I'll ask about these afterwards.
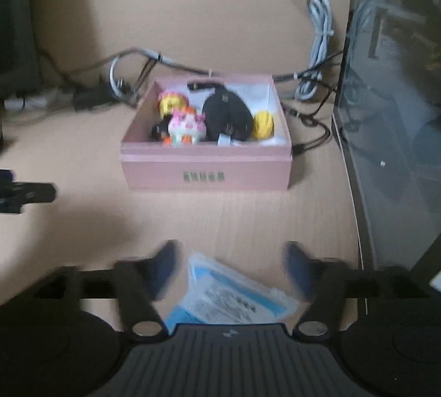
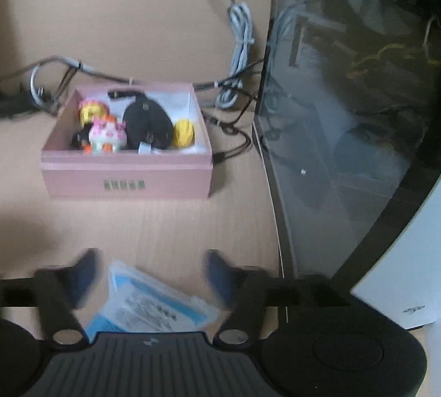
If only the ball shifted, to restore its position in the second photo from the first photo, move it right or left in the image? Left.
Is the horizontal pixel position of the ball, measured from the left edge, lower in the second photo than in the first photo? Yes.
